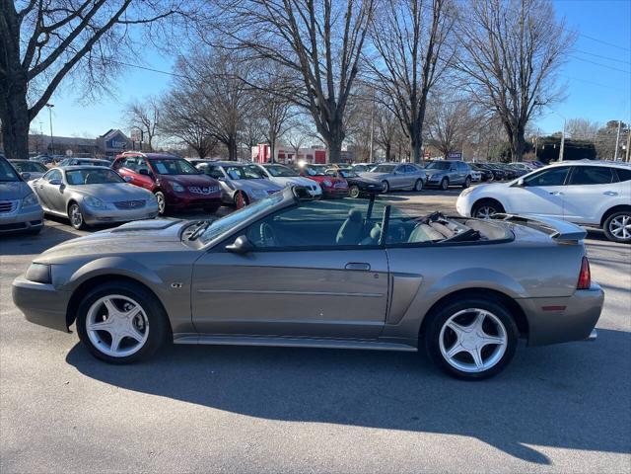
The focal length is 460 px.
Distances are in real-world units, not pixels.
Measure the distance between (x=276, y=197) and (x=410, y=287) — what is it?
1410 millimetres

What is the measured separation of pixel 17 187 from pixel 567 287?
954 cm

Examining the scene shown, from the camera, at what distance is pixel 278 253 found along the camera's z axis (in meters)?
3.45

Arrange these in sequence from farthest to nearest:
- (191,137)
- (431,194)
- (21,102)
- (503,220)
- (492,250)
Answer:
(191,137) → (431,194) → (21,102) → (503,220) → (492,250)

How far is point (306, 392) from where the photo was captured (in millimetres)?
3299

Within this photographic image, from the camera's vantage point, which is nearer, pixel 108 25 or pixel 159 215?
pixel 159 215

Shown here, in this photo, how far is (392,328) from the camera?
344 centimetres

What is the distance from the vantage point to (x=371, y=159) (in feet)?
185

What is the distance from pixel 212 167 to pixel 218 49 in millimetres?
11125

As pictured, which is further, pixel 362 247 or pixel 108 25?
pixel 108 25

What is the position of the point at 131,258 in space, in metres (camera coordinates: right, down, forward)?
(-1.41, 0.16, 3.49)

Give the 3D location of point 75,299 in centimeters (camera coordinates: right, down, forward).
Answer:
(-191, 50, 362)

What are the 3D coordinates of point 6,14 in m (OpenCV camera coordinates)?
(-11.21, -8.07, 16.55)

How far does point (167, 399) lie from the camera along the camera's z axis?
10.4 ft

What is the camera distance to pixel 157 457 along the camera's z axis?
256 cm

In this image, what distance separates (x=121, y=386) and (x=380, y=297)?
2.00 meters

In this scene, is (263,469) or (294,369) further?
(294,369)

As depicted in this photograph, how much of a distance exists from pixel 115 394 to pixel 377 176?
21.0m

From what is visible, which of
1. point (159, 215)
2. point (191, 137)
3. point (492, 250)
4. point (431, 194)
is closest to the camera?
point (492, 250)

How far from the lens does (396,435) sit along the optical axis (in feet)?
9.23

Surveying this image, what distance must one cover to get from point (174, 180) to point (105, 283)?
9295 millimetres

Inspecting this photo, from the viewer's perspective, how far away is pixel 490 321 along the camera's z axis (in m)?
3.49

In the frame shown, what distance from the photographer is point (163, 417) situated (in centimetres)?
297
